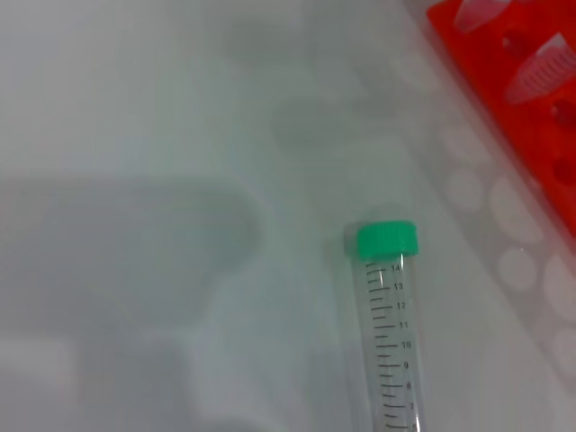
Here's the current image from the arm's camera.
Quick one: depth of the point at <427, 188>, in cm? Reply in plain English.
The point at <427, 188> sits 20.2 cm from the camera.

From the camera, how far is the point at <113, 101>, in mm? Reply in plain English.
The point at <113, 101> lies at roughly 179 mm from the camera.

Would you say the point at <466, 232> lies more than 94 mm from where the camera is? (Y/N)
Y

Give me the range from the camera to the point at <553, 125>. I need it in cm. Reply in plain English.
The estimated depth of the point at <553, 125> from the camera is 20.9 cm.

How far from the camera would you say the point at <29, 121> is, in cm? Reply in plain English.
The camera sees the point at <29, 121> at a depth of 17.0 cm.

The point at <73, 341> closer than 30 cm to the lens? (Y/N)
Y

